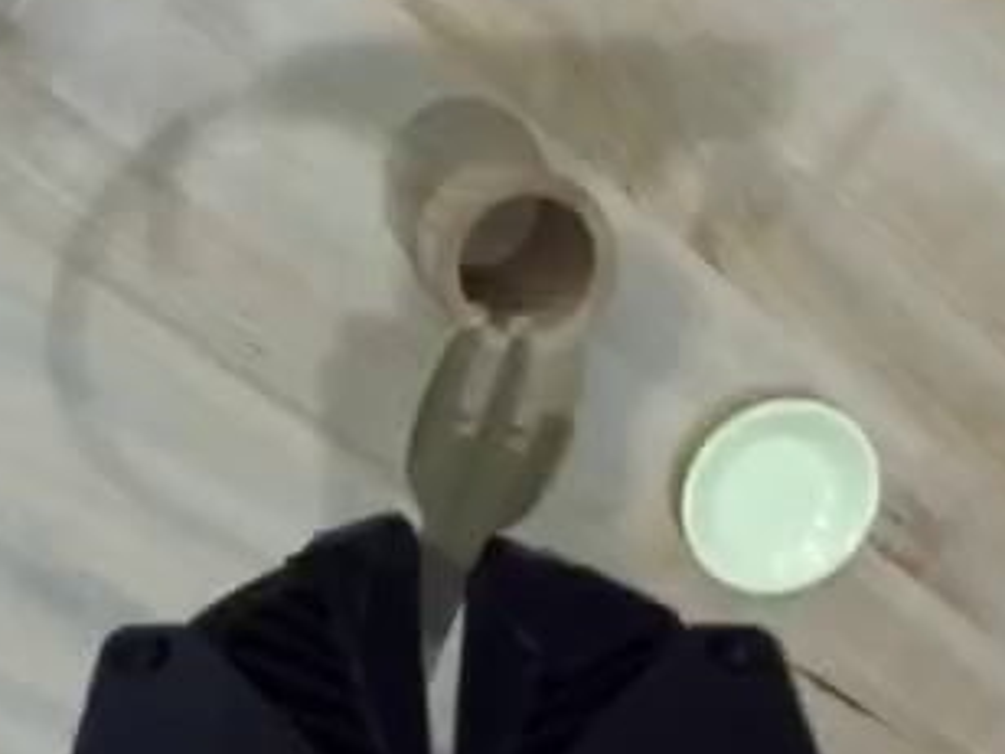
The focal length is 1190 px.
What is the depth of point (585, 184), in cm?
42.7
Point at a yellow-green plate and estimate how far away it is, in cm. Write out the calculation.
Position in the image: (781, 494)
Edges: (673, 496), (879, 496)
Size in pixels = 879 − 673 = 206 px
Actual size ≈ 8.4 cm
Depth = focal length × actual size ÷ size in pixels = 1190 × 8.4 ÷ 206 = 48.5 cm
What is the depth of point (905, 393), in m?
0.469
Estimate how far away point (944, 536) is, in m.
0.492
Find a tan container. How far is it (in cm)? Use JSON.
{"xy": [510, 236], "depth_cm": 39.9}
